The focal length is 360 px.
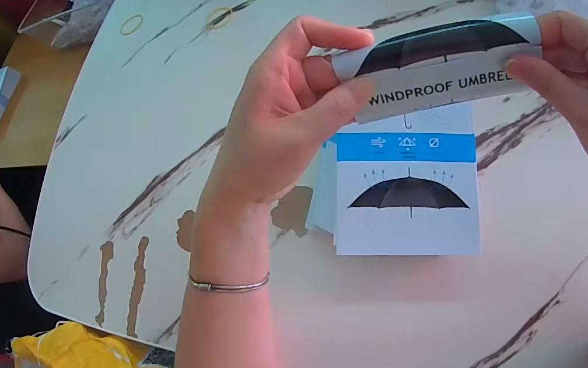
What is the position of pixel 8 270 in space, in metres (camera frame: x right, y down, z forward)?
(-0.496, 0.124, 0.461)

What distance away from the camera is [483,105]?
1.058 feet

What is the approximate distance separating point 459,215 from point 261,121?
181 mm

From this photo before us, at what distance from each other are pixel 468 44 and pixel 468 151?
0.14 meters

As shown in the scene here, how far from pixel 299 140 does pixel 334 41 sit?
5.9cm

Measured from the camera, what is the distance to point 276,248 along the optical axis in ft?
1.03

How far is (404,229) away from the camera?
0.906 ft

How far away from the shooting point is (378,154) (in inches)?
11.73

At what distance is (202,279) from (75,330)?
0.22m

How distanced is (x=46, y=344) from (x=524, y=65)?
0.46 metres

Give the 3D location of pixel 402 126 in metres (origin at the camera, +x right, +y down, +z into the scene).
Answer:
(0.094, -0.052, 0.301)

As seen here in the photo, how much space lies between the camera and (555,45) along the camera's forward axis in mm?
150

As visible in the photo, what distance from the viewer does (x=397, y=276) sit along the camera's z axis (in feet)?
0.94

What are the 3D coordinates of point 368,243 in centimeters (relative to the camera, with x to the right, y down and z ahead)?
(5.9, 4.7, 27.8)

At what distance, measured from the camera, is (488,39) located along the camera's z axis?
163mm

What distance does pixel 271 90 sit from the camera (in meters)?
0.19

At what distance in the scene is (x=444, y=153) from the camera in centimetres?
28.8
